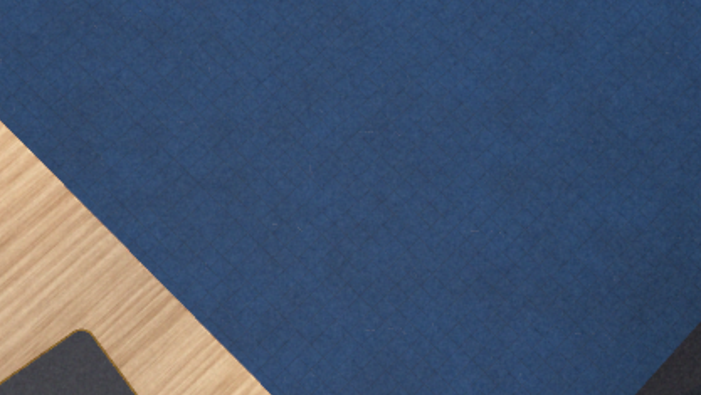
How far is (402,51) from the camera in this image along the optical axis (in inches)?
82.03

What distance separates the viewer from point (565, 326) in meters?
1.991

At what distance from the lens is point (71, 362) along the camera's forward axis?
1.040 metres

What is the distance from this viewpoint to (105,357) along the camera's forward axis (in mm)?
1045
